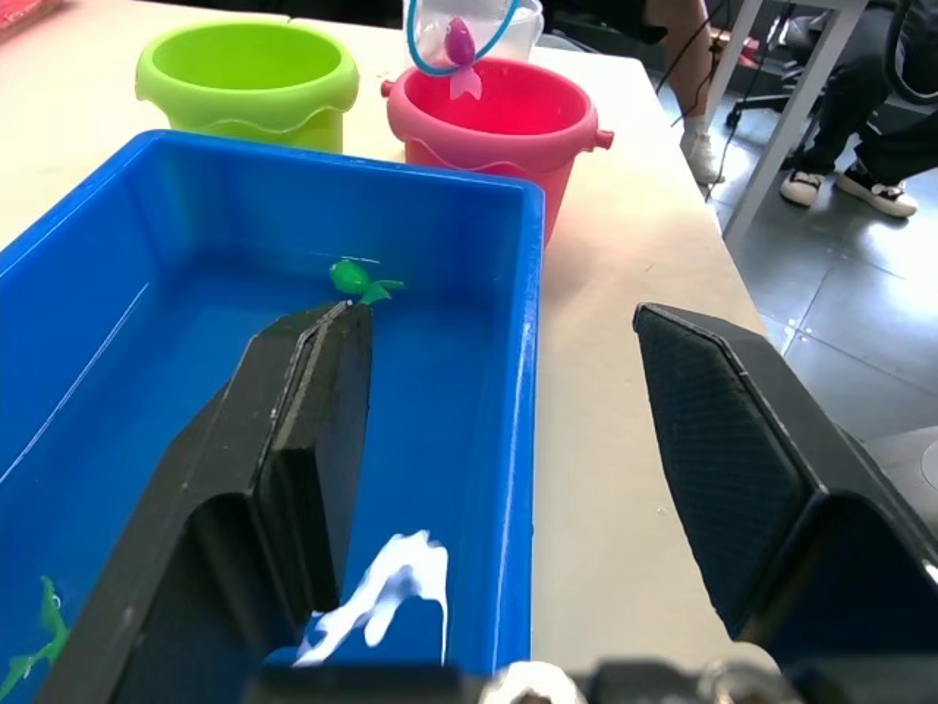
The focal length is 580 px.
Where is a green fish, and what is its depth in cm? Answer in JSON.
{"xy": [349, 277], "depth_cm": 28.8}
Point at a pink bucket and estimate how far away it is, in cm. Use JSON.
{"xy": [532, 121], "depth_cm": 36.0}
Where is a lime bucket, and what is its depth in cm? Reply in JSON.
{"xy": [282, 96], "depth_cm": 29.5}
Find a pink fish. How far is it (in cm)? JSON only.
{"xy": [460, 47], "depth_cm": 31.6}
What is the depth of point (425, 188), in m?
0.272
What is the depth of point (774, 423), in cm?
6.1
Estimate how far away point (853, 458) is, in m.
0.057
